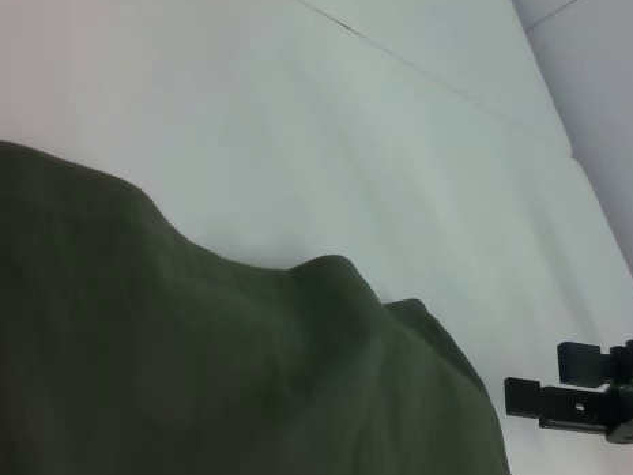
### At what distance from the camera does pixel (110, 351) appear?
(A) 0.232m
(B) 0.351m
(A) 0.232m

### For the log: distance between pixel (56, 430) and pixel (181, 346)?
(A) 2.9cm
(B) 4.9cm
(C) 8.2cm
(B) 4.9cm

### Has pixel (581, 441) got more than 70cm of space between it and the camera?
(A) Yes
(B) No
(B) No

